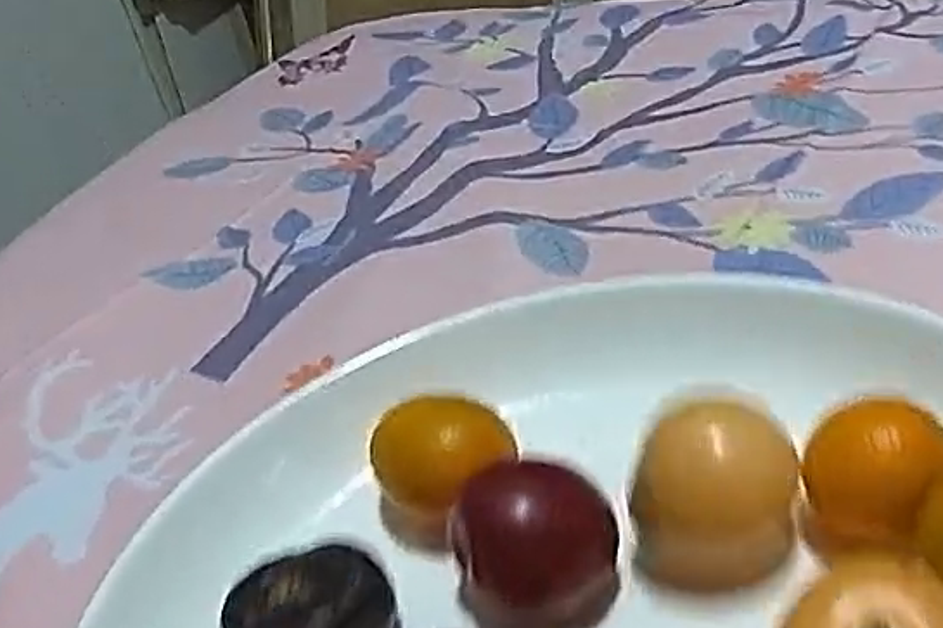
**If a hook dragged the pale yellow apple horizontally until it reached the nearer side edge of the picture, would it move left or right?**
Right.

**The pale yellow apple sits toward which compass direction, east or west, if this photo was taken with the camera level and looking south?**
West.

